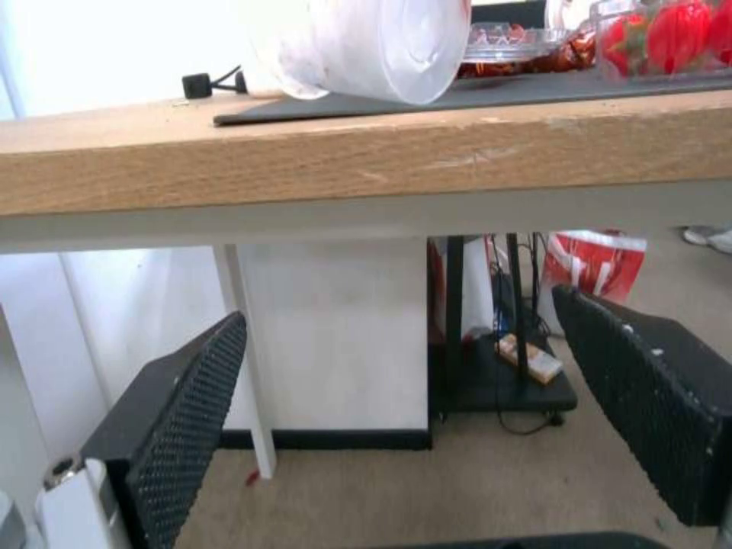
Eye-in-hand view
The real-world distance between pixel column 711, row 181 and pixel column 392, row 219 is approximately 0.12 meters.
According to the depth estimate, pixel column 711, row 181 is 0.14 meters from the camera.
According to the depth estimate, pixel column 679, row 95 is 0.16 meters from the camera.
